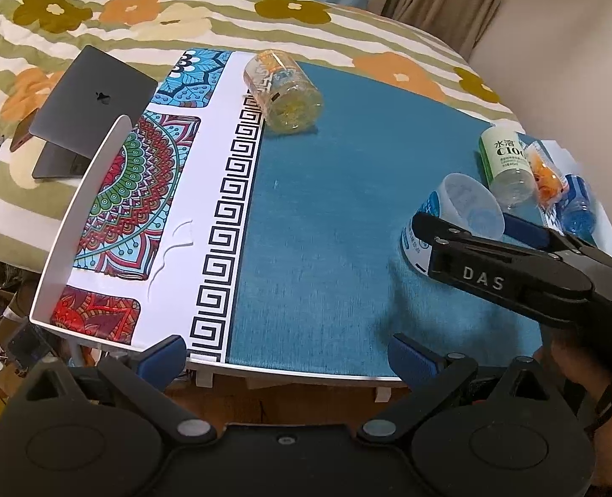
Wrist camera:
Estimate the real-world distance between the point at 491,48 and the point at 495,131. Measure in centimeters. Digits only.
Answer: 120.6
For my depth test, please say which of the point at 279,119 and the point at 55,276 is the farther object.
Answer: point at 279,119
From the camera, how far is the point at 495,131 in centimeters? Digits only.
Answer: 32.8
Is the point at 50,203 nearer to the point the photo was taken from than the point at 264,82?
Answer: No.
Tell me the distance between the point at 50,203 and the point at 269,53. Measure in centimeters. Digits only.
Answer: 45.8
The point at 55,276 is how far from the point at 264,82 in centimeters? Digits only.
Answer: 24.1
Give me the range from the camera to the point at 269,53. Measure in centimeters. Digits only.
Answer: 27.7
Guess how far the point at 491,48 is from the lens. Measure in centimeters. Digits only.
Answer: 102.8
